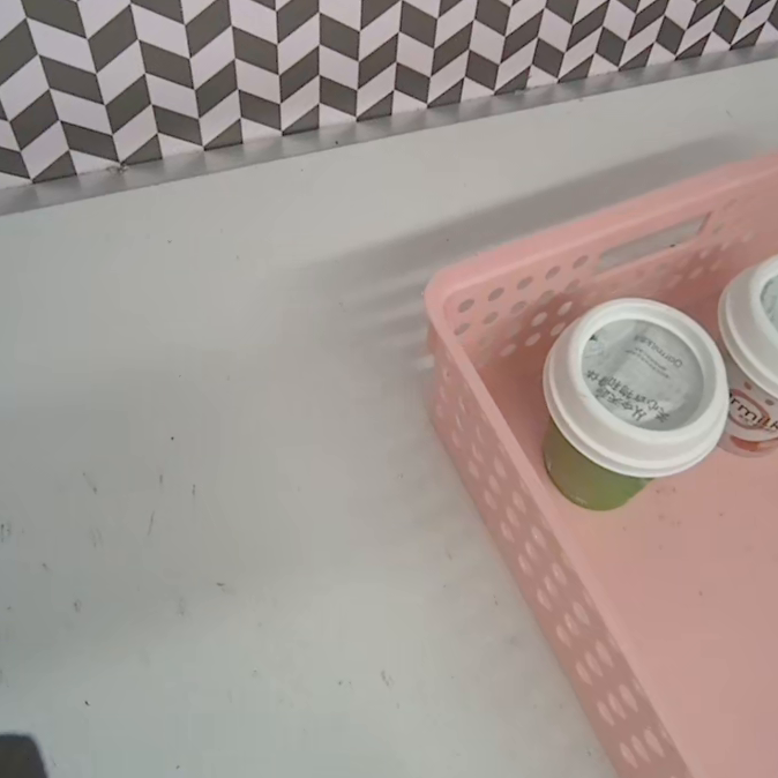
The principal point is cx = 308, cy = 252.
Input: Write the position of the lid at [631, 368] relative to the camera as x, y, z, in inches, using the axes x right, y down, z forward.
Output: 4.2, 1.0, 12.7
